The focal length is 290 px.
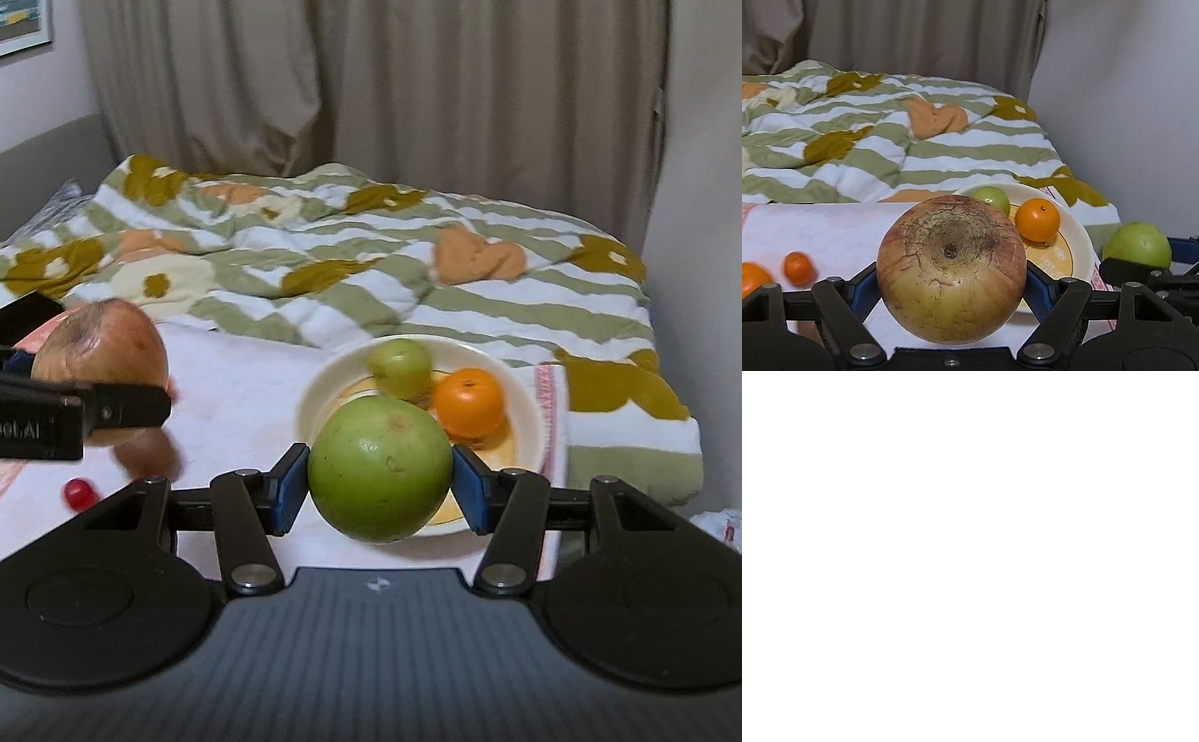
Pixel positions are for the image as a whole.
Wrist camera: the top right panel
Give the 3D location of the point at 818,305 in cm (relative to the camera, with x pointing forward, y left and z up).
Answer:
(7.9, 4.8, -3.8)

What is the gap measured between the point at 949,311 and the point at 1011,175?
672 mm

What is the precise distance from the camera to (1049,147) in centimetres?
93.9

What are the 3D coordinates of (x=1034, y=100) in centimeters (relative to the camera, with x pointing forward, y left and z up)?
(134.9, -30.8, 40.3)

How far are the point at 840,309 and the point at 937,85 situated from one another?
1216 mm

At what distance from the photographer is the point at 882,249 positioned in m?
0.121

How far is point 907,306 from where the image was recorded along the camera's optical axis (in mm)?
106

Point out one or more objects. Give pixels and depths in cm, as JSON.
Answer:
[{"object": "wall", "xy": [1150, 83], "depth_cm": 70.8}, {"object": "large russet yellow-red apple", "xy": [952, 272], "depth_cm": 10.7}]

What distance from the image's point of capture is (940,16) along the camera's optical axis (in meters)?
1.202

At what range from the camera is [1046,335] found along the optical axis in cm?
6.8

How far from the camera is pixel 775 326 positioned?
60mm

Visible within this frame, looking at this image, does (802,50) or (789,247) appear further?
(802,50)

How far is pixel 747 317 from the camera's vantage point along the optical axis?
0.218 ft

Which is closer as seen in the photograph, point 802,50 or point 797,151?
point 797,151

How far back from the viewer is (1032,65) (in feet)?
4.341

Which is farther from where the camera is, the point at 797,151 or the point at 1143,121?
the point at 1143,121

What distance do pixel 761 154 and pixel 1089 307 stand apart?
81.3 centimetres

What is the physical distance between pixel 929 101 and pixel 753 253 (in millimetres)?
893
